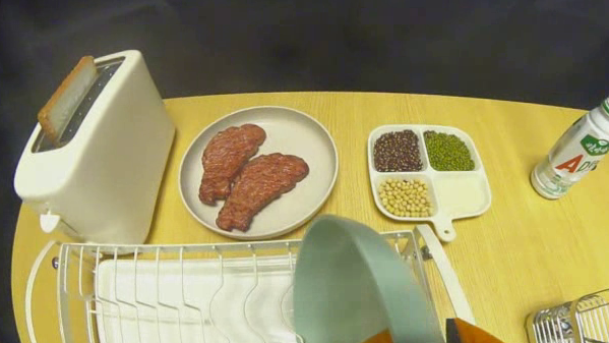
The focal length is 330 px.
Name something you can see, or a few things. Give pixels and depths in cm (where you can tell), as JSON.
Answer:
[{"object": "pale green round plate", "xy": [360, 296]}, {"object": "wooden table", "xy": [548, 261], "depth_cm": 32.7}, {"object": "small wire basket", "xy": [579, 332]}, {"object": "white wire dish rack", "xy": [182, 322]}]

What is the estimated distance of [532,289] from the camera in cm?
30.6

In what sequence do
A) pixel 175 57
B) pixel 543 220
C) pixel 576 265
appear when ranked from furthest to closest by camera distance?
pixel 175 57 → pixel 543 220 → pixel 576 265

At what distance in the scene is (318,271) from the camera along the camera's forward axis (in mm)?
233

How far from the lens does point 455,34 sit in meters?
0.517

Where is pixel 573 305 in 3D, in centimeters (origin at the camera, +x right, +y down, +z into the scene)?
(23.3, 14.4, 20.5)

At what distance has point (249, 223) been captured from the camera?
38.7cm

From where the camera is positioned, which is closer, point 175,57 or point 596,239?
point 596,239

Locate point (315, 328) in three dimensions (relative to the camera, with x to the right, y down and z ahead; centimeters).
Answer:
(-0.1, 13.9, 23.9)

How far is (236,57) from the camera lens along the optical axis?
0.571m

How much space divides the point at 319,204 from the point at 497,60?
19.55 inches

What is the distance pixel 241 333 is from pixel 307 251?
14.9 cm

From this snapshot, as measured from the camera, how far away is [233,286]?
1.066ft

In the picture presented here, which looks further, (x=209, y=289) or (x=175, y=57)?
(x=175, y=57)

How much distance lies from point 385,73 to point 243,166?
0.353 m

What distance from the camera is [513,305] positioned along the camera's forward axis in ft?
0.978

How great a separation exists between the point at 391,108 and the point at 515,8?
32.1 centimetres

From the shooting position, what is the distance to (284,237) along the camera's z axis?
0.373 m
